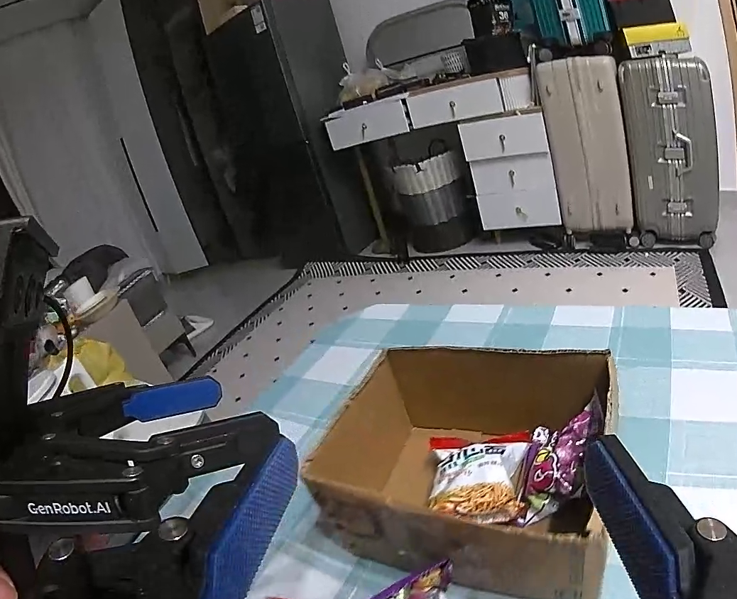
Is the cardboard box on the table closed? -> No, it's open.
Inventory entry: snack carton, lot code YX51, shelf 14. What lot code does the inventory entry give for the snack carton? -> The lot code for the snack carton is YX51.
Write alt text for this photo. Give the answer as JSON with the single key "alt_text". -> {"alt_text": "A gripper with blue pads reaches toward a cardboard box holding snack bags on a checked tablecloth, with suitcases and white drawers in the background."}
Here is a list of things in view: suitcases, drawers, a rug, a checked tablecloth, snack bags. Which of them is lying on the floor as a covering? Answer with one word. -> Rug
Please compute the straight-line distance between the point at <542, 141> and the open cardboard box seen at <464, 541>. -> 1.73 metres
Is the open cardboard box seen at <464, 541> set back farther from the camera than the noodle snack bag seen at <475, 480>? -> no
